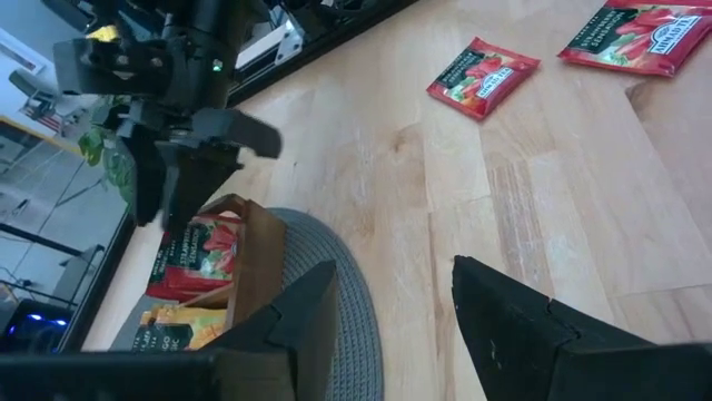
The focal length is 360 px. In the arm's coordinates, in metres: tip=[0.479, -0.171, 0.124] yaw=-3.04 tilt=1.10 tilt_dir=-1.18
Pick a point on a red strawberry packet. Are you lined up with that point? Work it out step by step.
Red strawberry packet: at (487, 70)
Where the gripper would land if it went straight down: (492, 365)
Gap right in the image ≈ 0.052 m
Gap up in the image ≈ 0.222 m
Image right, in the arm's axes = (cos(yaw), sin(yaw)) = (cos(-3.04), sin(-3.04)) = (-0.995, -0.101)
Image up, in the arm's axes = (-sin(yaw), cos(yaw)) = (0.101, -0.995)
Move = gap right × image right + gap up × image up = 0.052 × (-0.995, -0.101) + 0.222 × (0.101, -0.995) = (-0.029, -0.226) m
New position = tip + move = (0.479, -0.171) + (-0.029, -0.226) = (0.450, -0.397) m
Length of the move = √((-0.029)² + (-0.226)²) = 0.228 m
Lined up (within 0.02 m)? 0.228 ≥ 0.02, so no
